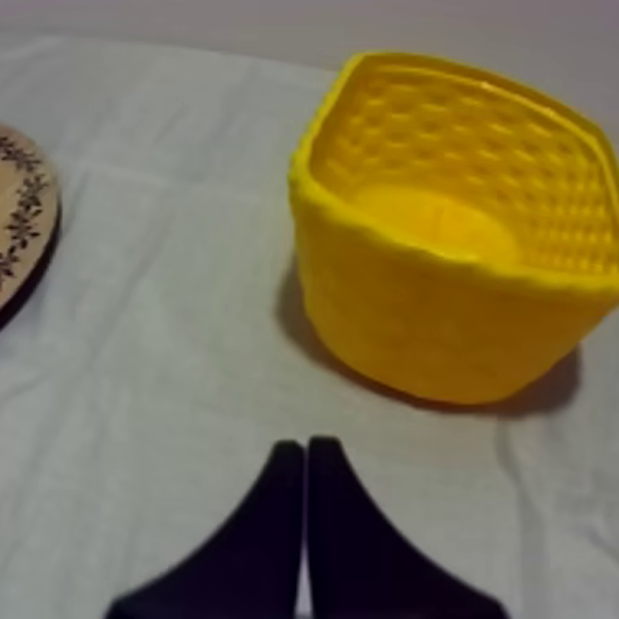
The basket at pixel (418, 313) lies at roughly 28 centimeters from the camera.
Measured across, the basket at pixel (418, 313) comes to 16 centimeters.
